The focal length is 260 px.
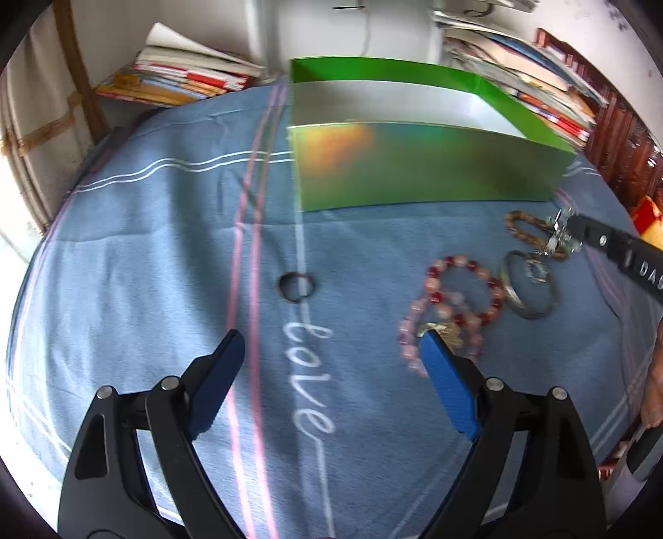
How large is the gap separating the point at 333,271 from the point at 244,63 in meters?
0.403

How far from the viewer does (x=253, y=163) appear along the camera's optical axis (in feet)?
0.740

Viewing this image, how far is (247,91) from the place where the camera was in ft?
1.064

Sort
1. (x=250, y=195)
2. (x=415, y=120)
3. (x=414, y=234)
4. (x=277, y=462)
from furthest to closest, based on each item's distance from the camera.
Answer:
(x=415, y=120) > (x=250, y=195) > (x=414, y=234) > (x=277, y=462)

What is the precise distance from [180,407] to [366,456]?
95 mm

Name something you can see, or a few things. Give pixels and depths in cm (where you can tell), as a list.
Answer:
- silver bangle [528,290]
- blue cloth [165,248]: 17.1 cm

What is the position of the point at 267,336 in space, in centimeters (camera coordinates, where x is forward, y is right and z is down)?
(13.9, -3.6, 4.2)

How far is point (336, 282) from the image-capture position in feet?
0.521

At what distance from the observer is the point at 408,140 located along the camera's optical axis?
141mm

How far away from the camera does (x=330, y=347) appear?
0.448ft

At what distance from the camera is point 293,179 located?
211 millimetres

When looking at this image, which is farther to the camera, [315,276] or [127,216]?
[127,216]

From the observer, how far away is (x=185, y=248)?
0.171 metres

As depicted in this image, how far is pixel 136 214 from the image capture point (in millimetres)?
197

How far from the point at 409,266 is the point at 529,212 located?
0.162m

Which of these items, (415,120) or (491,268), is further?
(415,120)

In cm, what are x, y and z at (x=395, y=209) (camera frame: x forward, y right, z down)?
(19.2, 5.0, -4.2)

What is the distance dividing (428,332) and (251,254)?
0.404 ft
